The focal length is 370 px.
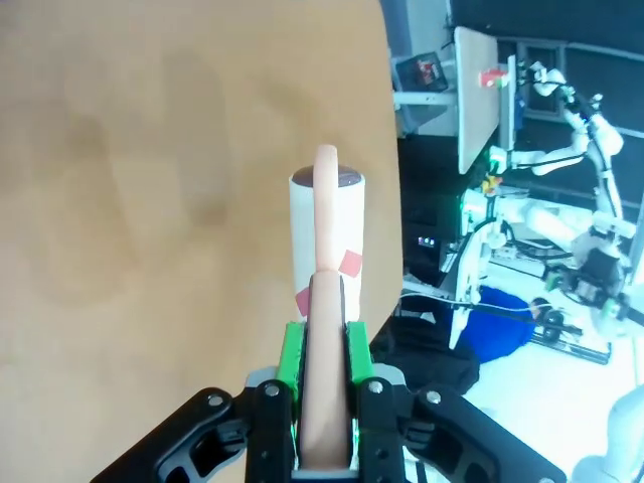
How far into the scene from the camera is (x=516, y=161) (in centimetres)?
203.0

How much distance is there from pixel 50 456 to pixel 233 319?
221mm

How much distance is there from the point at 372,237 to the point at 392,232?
8.1 centimetres

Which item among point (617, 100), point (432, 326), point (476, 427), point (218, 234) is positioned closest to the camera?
point (476, 427)

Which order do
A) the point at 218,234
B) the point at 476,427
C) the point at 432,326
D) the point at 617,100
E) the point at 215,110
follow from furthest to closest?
1. the point at 617,100
2. the point at 432,326
3. the point at 218,234
4. the point at 215,110
5. the point at 476,427

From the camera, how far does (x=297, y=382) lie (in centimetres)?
11.7

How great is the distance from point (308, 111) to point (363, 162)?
0.500ft

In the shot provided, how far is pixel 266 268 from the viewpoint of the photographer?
14.97 inches

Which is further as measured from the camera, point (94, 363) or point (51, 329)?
point (94, 363)

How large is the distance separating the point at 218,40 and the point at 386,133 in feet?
1.18

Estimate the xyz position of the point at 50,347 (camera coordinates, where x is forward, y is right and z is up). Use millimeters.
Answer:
(195, -185, -69)

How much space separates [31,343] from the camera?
7.17 inches

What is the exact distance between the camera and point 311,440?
0.327 ft

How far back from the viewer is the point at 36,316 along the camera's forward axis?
0.18 m

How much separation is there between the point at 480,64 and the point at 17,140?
1760 mm

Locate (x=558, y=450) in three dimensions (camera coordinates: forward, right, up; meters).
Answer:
(2.148, 1.905, -1.627)

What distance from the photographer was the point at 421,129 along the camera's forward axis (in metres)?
2.16

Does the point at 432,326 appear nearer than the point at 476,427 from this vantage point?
No

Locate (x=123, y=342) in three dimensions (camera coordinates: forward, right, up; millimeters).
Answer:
(247, -153, -74)

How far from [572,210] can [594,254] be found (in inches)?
153.83

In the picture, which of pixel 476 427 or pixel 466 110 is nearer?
pixel 476 427

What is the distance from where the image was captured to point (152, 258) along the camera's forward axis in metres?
0.26

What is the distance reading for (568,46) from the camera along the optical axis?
9.191 feet
